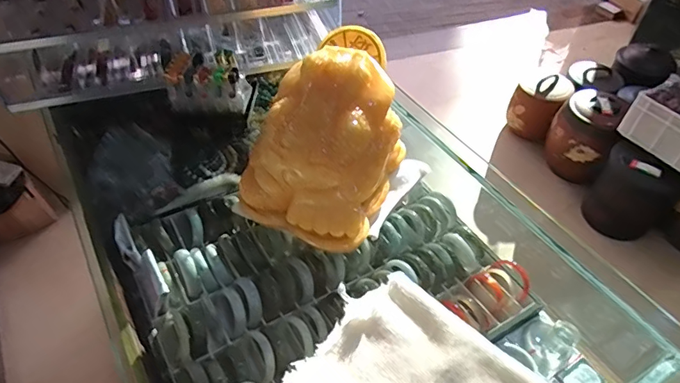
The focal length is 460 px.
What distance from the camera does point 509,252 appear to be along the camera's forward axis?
5.549 ft

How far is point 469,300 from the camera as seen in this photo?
66.4 centimetres

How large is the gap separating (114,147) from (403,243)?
53.8cm

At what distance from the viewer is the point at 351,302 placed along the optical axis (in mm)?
569

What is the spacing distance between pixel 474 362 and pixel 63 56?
0.922 m

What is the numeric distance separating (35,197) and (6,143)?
21.6 cm

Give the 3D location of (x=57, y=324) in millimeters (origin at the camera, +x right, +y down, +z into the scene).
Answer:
(-980, 462, 1586)

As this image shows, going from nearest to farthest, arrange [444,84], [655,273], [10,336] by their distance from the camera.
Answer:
1. [10,336]
2. [655,273]
3. [444,84]

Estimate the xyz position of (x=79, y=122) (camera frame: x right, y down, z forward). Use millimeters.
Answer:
(-516, -137, 902)

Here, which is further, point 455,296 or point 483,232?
point 483,232

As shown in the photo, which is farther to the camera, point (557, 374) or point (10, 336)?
point (10, 336)

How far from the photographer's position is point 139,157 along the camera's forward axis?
836mm

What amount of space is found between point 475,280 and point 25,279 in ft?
5.289

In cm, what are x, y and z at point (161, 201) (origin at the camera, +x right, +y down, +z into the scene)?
(-30.8, 1.7, 78.9)

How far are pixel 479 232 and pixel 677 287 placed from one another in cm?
70.0

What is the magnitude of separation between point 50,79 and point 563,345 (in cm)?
107.6

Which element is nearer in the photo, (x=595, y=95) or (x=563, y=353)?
(x=563, y=353)

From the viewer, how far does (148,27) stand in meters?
0.933

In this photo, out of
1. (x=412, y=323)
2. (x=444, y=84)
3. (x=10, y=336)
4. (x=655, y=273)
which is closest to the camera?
(x=412, y=323)

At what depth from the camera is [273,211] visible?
0.629 metres

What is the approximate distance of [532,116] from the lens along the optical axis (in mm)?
1975

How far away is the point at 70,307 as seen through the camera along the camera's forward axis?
1.636 m

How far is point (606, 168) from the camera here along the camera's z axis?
1.695m
